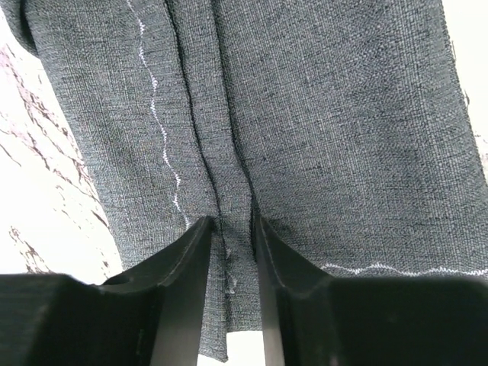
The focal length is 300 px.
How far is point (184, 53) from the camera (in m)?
0.13
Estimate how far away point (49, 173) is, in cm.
18.1
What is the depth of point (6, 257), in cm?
21.8
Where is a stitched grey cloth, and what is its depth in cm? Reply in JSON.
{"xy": [316, 112], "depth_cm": 12.1}
